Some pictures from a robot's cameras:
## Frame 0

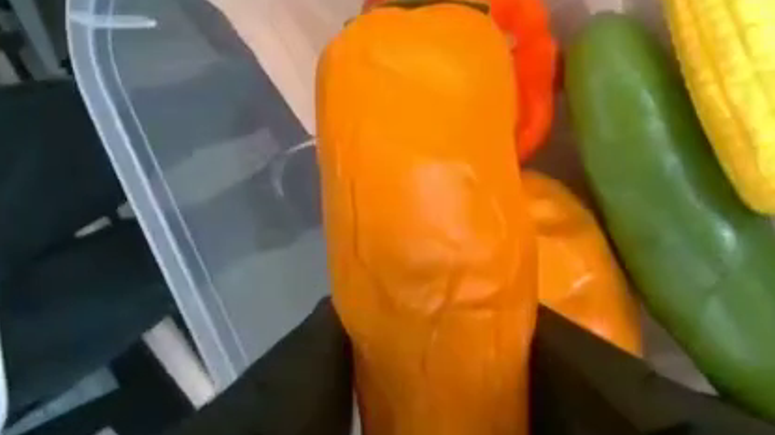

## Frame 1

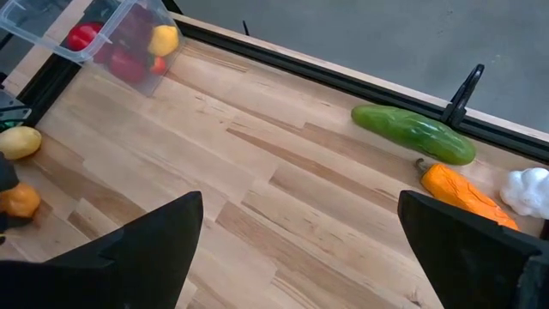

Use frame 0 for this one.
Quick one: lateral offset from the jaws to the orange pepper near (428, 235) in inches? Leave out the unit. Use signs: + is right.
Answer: -0.2
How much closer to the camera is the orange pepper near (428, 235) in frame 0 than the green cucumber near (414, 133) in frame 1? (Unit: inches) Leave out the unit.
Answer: 11.1
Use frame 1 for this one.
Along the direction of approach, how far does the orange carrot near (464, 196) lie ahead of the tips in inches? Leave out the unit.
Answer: 7.7
